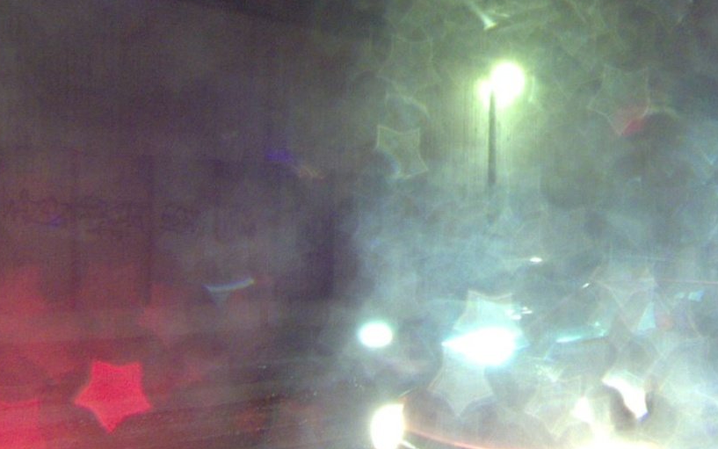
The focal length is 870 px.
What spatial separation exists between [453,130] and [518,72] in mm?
4401

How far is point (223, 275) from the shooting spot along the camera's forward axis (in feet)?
41.9

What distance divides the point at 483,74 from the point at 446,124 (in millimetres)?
1352

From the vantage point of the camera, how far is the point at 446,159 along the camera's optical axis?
625 inches

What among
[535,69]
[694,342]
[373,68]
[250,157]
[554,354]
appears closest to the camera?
[554,354]

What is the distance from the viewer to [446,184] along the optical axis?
1579 centimetres

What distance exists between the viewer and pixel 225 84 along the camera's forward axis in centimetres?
1286

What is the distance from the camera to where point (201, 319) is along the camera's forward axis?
41.2 ft

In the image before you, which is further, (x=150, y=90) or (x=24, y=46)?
(x=150, y=90)

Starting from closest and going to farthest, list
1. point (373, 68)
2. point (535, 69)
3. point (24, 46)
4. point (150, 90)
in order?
point (24, 46) → point (150, 90) → point (373, 68) → point (535, 69)

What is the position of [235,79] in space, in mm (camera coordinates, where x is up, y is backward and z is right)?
(2041, -12966, -1806)

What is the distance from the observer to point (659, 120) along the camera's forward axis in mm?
20539

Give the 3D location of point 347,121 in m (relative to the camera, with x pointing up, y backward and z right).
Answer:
(1.62, -14.35, -0.18)

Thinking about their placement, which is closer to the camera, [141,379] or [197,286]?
[141,379]

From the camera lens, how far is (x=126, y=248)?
466 inches

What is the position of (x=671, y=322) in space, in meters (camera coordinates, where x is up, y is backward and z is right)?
(-0.58, -5.29, 1.93)

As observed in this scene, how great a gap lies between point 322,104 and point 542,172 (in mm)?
5705

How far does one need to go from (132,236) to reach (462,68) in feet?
23.5

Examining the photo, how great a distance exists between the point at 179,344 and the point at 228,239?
2.00 meters

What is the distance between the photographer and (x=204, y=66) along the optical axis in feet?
41.4

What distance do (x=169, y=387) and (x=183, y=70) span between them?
5.38 m

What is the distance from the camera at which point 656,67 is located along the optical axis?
19.3 metres

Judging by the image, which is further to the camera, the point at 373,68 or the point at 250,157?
the point at 373,68
